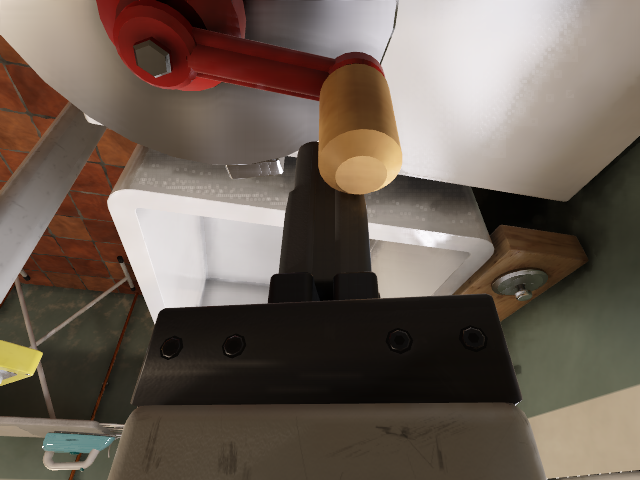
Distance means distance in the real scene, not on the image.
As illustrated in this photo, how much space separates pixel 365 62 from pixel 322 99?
0.018 meters

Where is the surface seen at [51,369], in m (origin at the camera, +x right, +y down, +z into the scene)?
(-1.552, 0.748, 2.066)

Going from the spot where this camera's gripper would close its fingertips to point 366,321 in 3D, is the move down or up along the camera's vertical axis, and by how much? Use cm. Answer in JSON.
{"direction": "down", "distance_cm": 4.4}

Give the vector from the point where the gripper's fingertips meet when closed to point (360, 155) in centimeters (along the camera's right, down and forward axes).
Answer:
(0.6, 0.9, -4.1)

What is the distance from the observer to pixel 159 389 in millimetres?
66

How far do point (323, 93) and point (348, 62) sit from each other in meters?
0.013

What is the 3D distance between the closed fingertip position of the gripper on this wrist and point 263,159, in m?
0.066

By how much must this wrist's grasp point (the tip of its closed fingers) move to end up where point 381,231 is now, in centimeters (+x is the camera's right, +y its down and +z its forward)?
(6.7, 1.9, 28.2)

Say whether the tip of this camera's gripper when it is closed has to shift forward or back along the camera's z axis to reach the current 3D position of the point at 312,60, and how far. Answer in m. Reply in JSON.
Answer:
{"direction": "back", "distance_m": 0.019}

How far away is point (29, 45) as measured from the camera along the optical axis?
0.139 meters

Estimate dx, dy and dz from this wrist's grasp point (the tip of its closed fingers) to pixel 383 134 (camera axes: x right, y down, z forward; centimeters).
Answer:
(1.2, 0.3, -4.1)

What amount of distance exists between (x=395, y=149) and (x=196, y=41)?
2.62 inches

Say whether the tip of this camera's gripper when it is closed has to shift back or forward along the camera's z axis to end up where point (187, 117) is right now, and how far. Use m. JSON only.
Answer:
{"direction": "forward", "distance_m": 0.037}

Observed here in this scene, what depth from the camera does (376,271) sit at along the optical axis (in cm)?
78.7

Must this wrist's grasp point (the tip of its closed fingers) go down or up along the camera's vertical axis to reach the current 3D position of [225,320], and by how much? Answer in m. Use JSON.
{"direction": "down", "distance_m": 0.045}

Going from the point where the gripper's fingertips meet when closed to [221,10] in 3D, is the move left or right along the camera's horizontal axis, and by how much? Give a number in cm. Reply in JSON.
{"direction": "left", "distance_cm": 3.3}

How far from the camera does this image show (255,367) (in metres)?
0.066

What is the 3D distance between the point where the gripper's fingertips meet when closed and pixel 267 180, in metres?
0.288

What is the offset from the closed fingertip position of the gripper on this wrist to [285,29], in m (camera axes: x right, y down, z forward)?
(-0.016, -0.050, 0.007)

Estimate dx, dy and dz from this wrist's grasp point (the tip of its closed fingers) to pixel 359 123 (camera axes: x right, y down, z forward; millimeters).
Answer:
(6, 1, -40)
